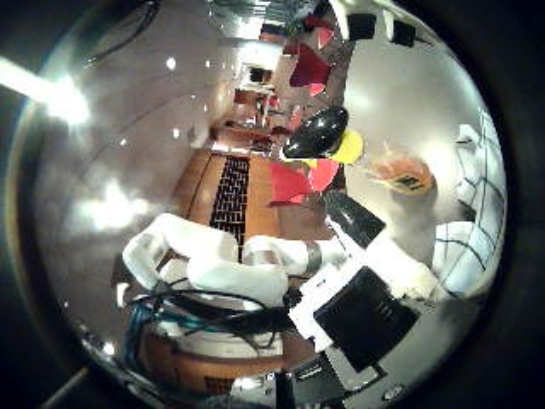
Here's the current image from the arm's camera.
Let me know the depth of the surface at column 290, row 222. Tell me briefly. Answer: 270 cm from the camera.
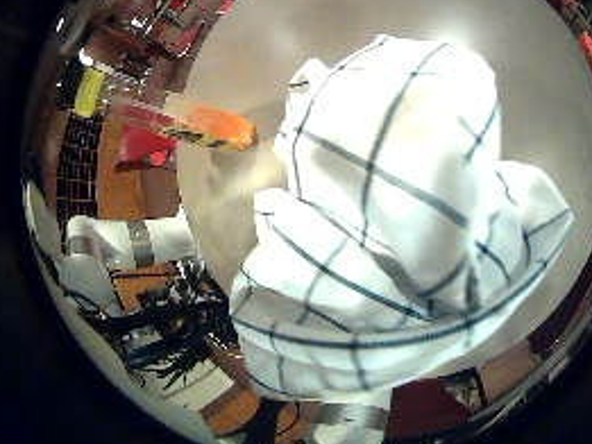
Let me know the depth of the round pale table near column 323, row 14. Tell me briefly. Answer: 11 cm from the camera.
